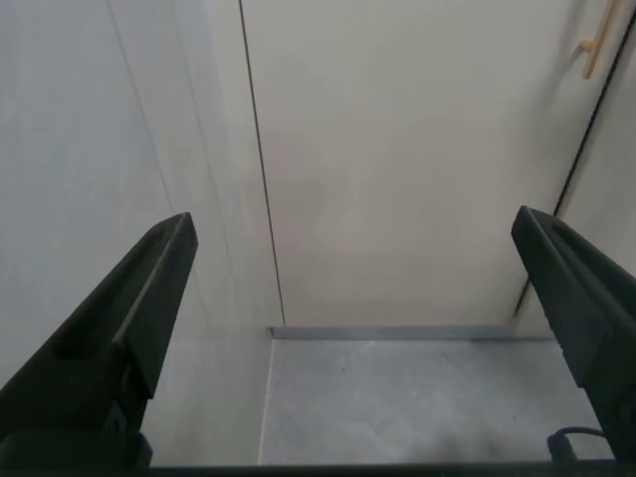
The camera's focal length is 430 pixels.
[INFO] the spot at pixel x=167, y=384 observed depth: 12.2 inches
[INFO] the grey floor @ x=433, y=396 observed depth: 30.3 inches
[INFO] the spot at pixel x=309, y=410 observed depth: 29.9 inches
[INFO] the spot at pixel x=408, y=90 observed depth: 18.7 inches
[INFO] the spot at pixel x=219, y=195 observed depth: 16.9 inches
